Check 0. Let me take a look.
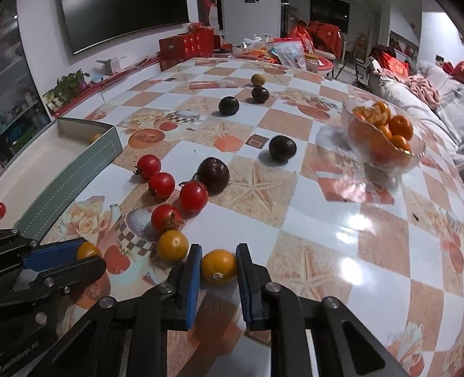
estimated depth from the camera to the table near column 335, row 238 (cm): 13.2
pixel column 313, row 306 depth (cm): 6.9
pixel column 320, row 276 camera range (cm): 11.4
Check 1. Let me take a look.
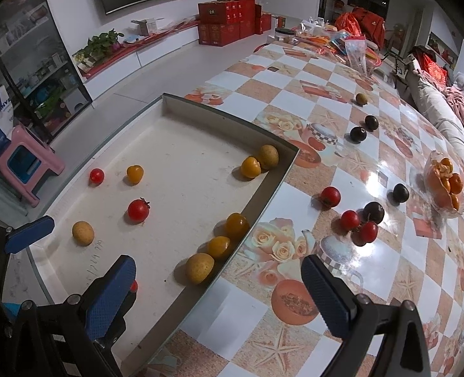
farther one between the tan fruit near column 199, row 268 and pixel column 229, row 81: pixel column 229, row 81
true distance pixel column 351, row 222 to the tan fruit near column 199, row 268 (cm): 15.5
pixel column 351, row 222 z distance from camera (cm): 17.5
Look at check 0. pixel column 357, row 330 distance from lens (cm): 4.7
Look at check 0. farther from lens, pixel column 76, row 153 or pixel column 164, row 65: pixel column 164, row 65
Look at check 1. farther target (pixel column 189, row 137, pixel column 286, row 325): pixel column 189, row 137
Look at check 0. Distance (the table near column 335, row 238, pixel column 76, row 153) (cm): 31.0
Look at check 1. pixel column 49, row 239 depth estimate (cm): 16.7
